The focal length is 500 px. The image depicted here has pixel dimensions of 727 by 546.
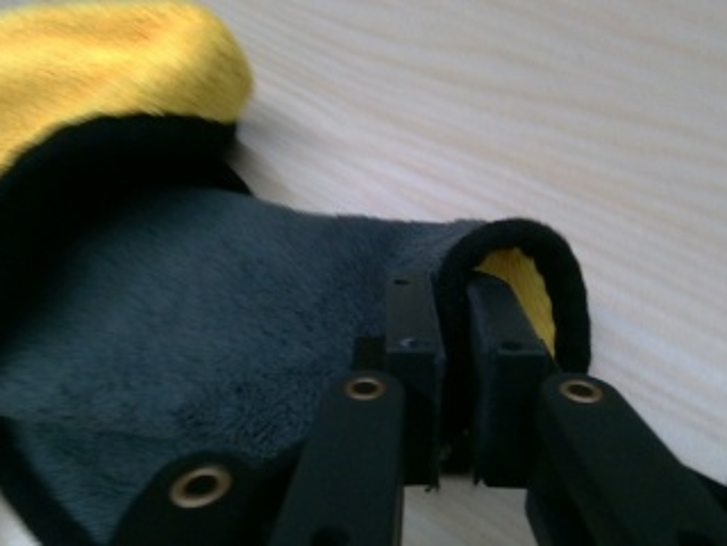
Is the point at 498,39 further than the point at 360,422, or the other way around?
the point at 498,39

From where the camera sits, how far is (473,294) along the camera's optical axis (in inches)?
3.61

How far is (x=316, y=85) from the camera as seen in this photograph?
210mm

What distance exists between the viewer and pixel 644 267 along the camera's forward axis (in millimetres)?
154

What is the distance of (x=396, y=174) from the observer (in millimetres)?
182

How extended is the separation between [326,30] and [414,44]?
0.04 meters

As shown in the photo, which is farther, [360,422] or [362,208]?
[362,208]

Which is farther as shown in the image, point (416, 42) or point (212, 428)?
point (416, 42)

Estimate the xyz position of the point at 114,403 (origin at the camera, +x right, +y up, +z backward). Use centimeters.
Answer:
(-5.7, -3.0, -11.6)

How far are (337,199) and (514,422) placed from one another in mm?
121

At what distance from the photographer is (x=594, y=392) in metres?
0.07

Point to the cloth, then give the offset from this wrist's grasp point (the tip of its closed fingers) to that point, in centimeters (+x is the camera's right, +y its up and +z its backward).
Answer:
(173, 317), offset (-6.6, -0.5, -2.2)

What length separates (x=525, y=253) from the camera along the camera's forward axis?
0.361 ft

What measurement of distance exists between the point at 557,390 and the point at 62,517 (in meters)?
0.11

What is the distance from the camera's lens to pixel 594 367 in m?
0.14

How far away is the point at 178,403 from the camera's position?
0.374 ft

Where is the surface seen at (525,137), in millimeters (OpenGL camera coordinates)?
(62, 52, -185)
